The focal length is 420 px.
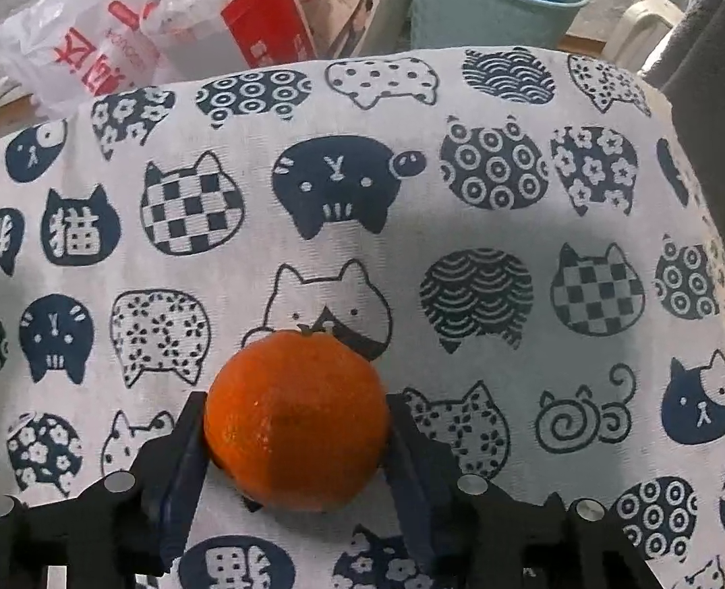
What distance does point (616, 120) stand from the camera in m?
0.136

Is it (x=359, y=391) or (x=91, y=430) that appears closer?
(x=359, y=391)

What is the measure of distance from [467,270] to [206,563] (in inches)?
5.21

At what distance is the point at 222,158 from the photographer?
125 mm

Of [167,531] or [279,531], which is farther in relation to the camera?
[279,531]

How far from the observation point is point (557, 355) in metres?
0.132

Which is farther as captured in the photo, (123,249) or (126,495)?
(123,249)

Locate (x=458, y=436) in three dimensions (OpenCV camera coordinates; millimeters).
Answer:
(32, 46, 128)

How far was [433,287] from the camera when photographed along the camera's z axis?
137 millimetres

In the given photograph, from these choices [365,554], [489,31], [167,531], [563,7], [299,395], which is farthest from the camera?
[489,31]

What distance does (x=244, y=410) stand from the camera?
8.7 centimetres

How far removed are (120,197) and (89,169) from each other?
21 millimetres

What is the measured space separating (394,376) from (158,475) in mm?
81

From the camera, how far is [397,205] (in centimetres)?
13.2

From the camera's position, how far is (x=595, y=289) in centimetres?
13.5

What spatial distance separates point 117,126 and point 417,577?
0.195 m

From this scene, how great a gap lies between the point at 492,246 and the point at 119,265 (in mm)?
132

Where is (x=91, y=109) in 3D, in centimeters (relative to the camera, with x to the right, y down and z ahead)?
(-10.7, -7.8, 13.1)

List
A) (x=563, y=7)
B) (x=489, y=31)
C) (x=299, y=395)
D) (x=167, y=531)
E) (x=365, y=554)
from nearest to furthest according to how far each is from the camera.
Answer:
(x=167, y=531) → (x=299, y=395) → (x=365, y=554) → (x=563, y=7) → (x=489, y=31)

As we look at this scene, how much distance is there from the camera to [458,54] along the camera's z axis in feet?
0.486

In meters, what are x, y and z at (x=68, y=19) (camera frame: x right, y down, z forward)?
(-0.369, -0.377, 0.358)

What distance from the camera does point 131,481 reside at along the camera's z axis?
66 mm

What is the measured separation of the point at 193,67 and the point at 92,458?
17.85 inches
